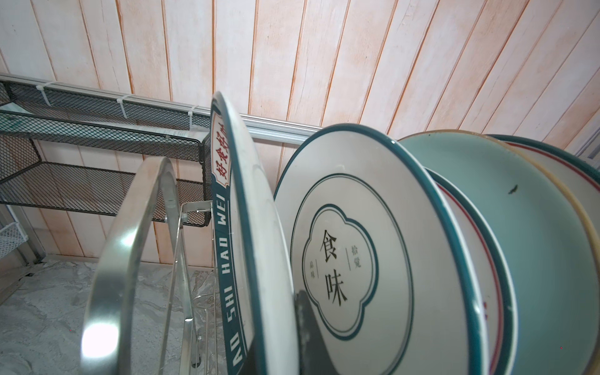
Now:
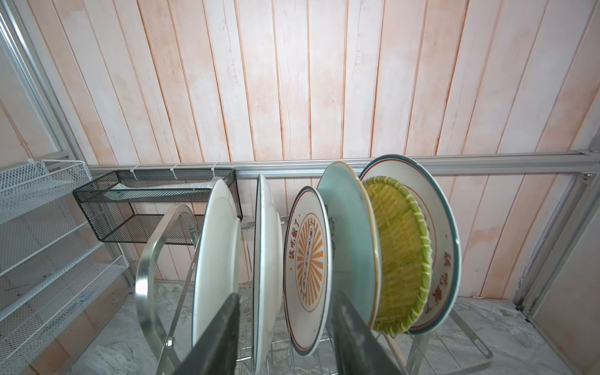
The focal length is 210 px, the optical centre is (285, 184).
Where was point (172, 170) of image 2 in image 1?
[121, 102]
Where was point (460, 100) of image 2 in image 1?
[490, 94]
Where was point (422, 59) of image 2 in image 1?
[474, 34]
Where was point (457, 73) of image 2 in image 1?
[499, 62]
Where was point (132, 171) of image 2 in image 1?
[41, 88]
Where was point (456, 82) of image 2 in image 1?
[494, 72]
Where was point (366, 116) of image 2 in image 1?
[396, 88]
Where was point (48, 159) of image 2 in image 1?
out of view
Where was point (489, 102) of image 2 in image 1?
[512, 103]
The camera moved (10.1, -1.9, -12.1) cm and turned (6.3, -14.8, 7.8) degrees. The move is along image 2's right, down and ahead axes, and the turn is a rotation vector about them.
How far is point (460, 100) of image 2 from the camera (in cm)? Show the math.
In image 1: (490, 94)
Lens distortion: small
Without the rotation = (490, 94) rotated by (-6.3, 14.8, -7.8) degrees = (596, 55)
Parallax in x = 596 - 460 = 136 px
Pixels from centre = 596 - 285 = 311 px
Depth = (focal length * move right - pixels from centre * move ahead) / parallax = (210 * 10.1 - 311 * (-12.1)) / 136 = (2121 - (-3763.1)) / 136 = 5884.1 / 136 = 43.3 cm
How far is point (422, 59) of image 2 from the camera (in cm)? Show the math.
In image 1: (474, 34)
Lens distortion: small, but non-square pixels can throw off triangulation
Depth by eye ~ 41.3 cm
